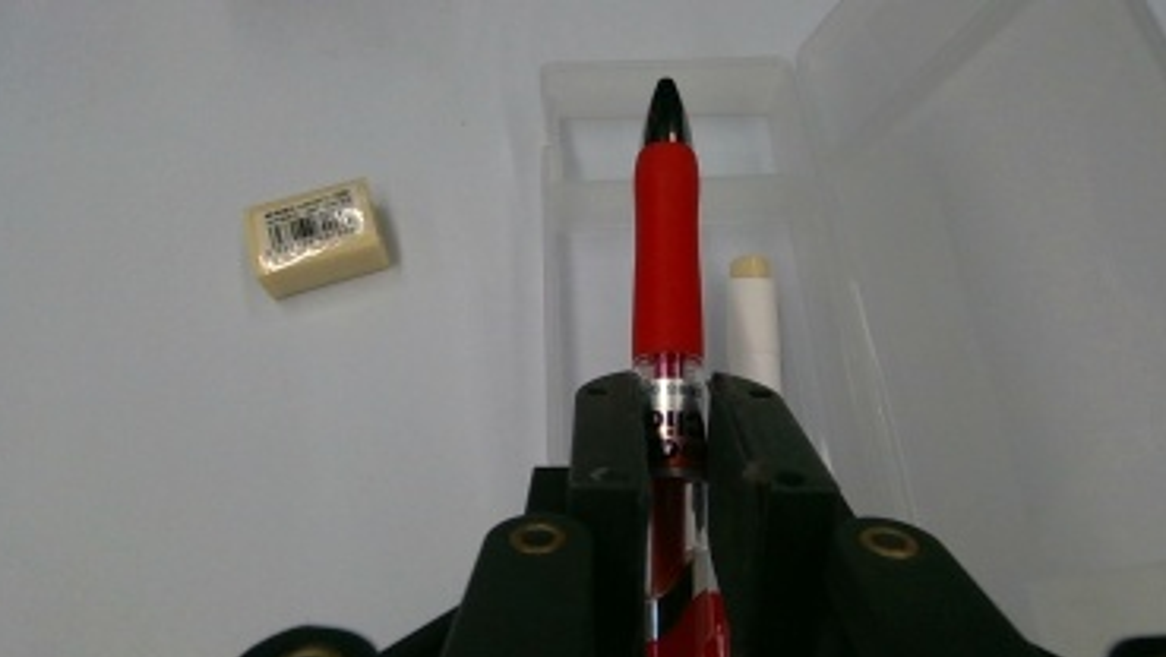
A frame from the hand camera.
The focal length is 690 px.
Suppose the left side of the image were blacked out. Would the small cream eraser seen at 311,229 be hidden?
yes
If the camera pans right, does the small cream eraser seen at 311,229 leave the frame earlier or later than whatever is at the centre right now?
earlier
